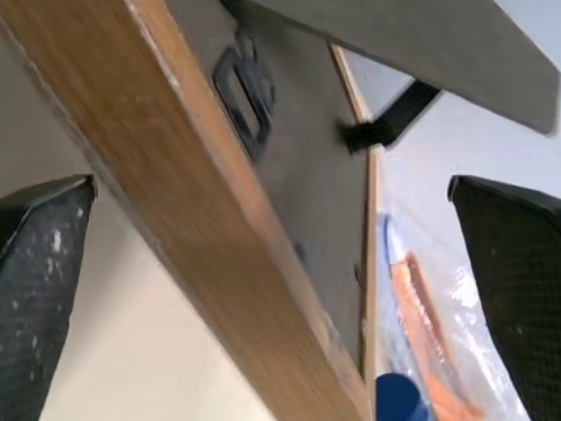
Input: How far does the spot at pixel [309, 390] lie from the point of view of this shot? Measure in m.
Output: 0.119 meters.
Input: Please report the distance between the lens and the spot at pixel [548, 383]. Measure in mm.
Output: 76 millimeters.
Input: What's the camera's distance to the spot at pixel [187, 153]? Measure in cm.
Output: 8.2 centimeters.
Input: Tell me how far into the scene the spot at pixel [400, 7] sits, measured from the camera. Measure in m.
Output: 0.134 meters.
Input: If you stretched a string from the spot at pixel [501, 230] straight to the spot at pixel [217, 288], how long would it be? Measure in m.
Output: 0.051 meters.
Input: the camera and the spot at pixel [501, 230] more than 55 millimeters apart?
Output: Yes.
